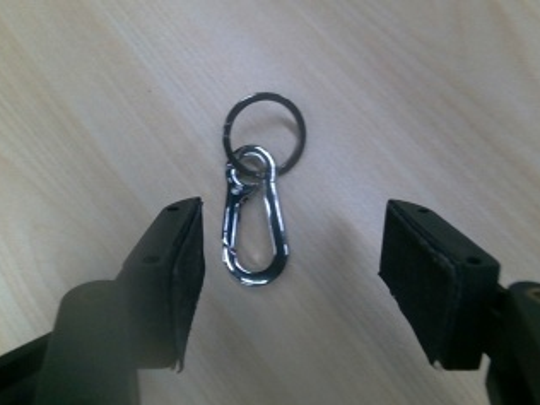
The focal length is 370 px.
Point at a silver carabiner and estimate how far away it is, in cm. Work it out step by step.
Location: (241, 188)
Edge pixels: (255, 146), (255, 286)
Size in pixels = 286 - 146 = 140 px
Actual size ≈ 5.1 cm
Distance = focal length × actual size / size in pixels = 370 × 5.1 / 140 = 13.5 cm
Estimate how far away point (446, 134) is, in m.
0.138
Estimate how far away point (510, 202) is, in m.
0.134
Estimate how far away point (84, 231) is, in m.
0.139
